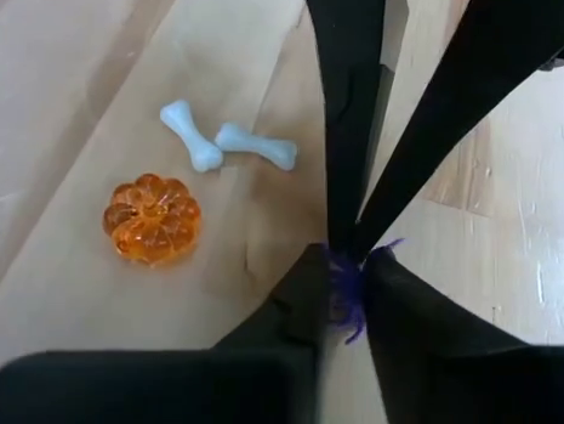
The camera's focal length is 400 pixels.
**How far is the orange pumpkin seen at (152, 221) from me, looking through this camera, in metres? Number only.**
0.090

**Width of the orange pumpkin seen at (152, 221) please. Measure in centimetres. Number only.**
2.0

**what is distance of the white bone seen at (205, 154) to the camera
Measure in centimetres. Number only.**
10.3

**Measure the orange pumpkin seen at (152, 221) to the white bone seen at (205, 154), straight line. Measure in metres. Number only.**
0.023

